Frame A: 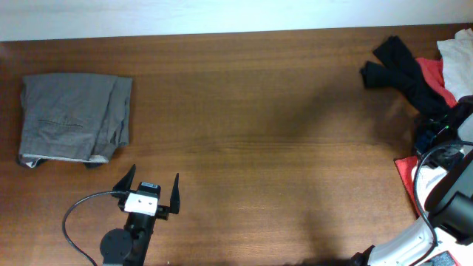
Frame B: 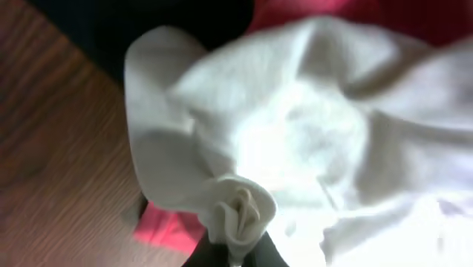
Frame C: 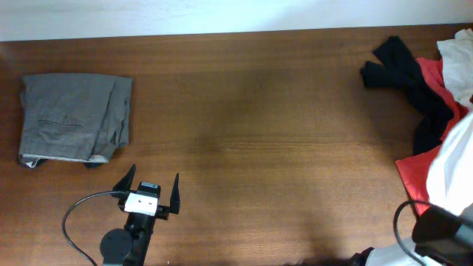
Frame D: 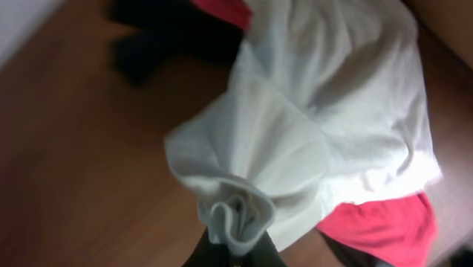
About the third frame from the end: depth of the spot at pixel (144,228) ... 13.1 cm
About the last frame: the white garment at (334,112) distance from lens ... 34.2 cm
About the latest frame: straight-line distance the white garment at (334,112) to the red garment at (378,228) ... 20.5 cm
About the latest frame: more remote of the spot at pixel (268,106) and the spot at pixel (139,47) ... The spot at pixel (139,47)
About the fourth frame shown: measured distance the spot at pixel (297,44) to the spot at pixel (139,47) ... 27.7 cm
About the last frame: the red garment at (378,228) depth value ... 38.3 cm
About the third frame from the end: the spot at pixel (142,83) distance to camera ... 9.4 cm
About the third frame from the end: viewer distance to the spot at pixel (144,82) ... 9.3 cm
